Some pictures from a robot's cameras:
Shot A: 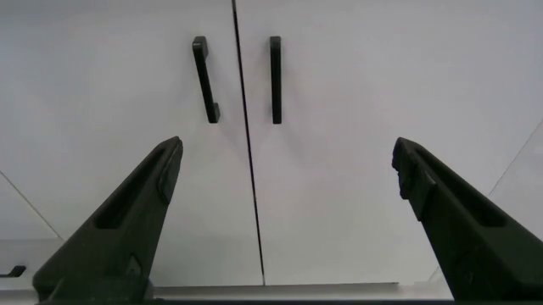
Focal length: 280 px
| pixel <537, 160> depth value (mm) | 415 |
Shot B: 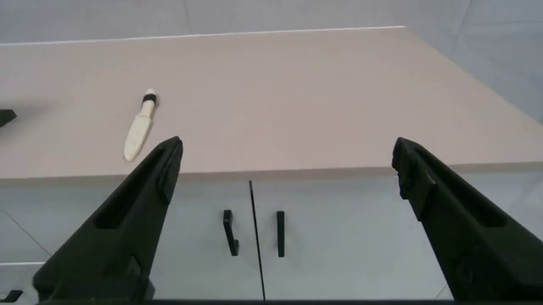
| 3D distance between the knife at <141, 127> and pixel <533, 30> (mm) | 1123 |
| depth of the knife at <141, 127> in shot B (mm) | 418 |
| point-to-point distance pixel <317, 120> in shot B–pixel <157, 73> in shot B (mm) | 355 |
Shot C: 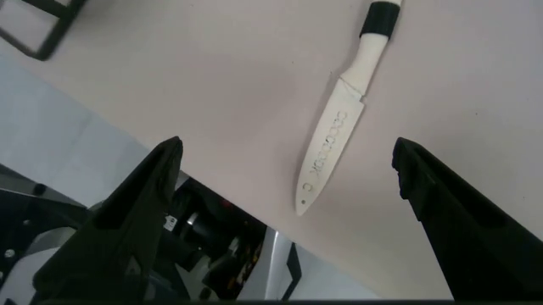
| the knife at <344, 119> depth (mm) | 218 |
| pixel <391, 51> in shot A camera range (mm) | 311 |
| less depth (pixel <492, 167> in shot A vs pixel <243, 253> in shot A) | pixel <492, 167> in shot A |
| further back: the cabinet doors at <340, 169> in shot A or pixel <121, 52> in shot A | cabinet doors at <340, 169> in shot A |
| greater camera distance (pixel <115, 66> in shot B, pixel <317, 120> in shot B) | pixel <115, 66> in shot B |
